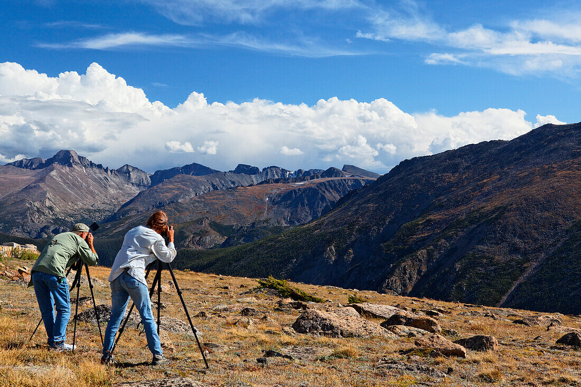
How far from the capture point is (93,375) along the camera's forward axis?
719 cm

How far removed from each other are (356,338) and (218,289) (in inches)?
759

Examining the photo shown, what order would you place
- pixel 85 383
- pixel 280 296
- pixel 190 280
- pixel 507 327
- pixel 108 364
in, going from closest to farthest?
pixel 85 383 → pixel 108 364 → pixel 507 327 → pixel 280 296 → pixel 190 280

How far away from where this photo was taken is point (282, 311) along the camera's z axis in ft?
72.8

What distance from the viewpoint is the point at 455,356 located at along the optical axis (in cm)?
1245

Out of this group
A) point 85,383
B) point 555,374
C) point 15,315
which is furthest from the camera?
point 15,315

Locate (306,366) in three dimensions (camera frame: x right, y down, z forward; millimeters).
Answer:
(437, 4704, 10352)

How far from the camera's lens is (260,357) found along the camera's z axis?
35.6 ft

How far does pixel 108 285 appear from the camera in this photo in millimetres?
26734

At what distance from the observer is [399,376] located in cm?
988

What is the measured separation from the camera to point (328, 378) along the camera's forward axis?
8.99 meters

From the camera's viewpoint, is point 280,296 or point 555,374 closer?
point 555,374

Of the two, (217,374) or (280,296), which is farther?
(280,296)

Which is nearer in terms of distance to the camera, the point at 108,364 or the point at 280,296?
the point at 108,364

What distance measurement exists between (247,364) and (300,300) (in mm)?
20002

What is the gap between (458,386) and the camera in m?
9.23

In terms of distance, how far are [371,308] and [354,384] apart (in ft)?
48.8

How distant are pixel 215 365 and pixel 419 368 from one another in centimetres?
571

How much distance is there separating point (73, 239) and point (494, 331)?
21676 mm

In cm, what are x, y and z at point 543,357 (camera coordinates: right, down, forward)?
(894, 579, 1348)

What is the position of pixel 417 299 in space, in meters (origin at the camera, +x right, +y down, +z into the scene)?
(16.81, 14.05, 50.44)

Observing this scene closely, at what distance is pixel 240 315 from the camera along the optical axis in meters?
18.9

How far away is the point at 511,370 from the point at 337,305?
16.5m
